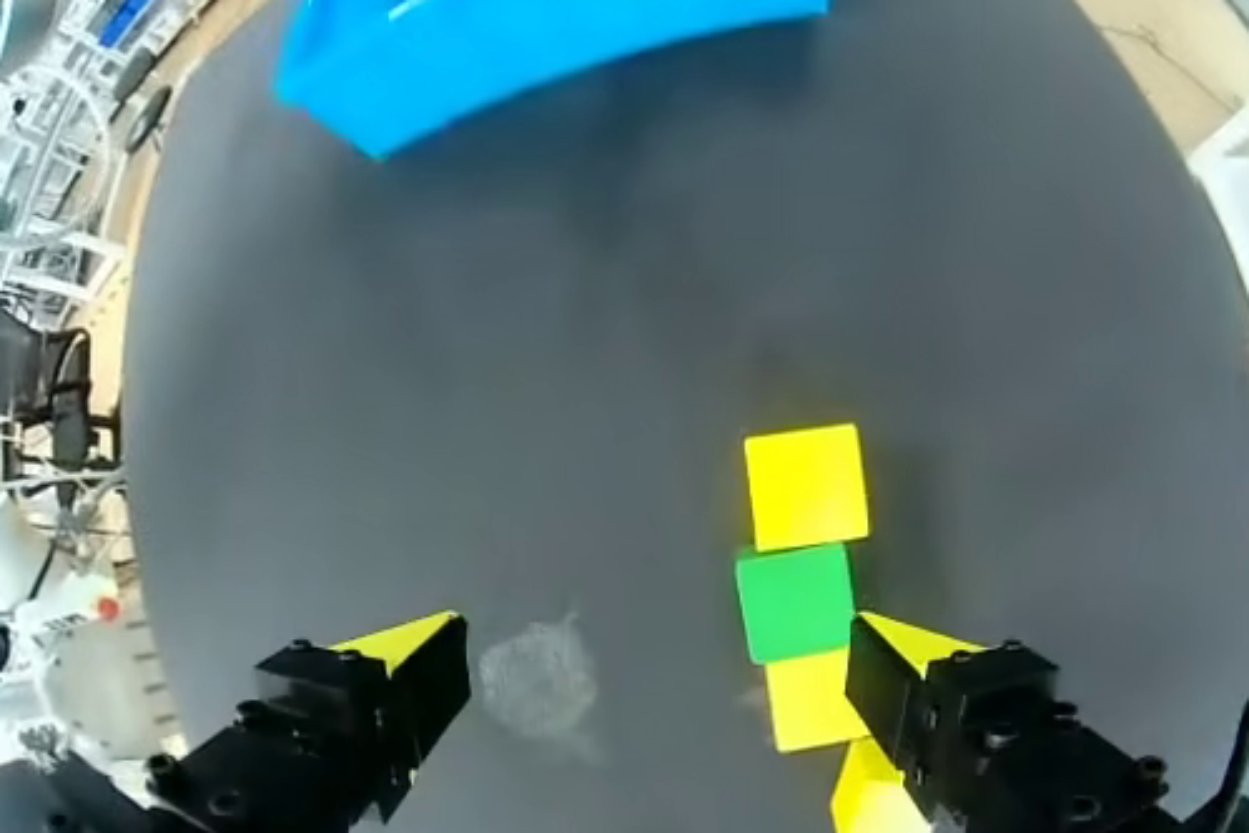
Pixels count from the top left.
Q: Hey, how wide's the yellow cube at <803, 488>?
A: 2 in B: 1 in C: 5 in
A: B
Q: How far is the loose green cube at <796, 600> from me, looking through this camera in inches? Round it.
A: 5 in
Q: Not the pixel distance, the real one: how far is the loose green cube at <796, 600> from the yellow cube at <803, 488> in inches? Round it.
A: 1 in
